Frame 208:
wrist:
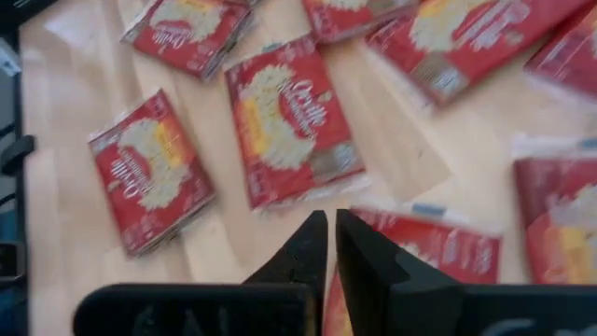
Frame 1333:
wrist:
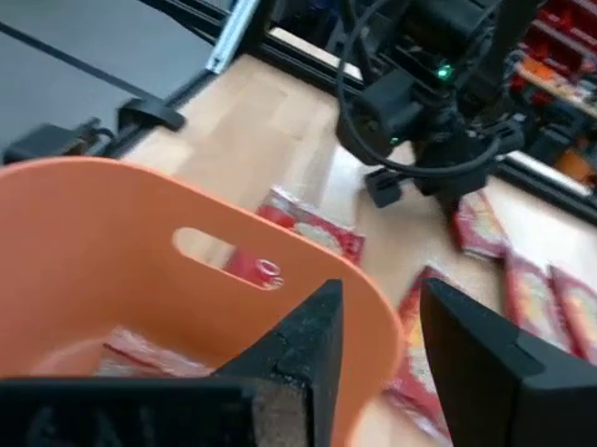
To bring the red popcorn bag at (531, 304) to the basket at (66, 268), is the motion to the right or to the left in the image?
left
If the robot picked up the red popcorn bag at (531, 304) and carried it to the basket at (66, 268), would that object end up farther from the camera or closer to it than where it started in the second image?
closer
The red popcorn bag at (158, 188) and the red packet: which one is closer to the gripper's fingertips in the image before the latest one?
the red packet
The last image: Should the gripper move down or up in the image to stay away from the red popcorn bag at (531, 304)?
up
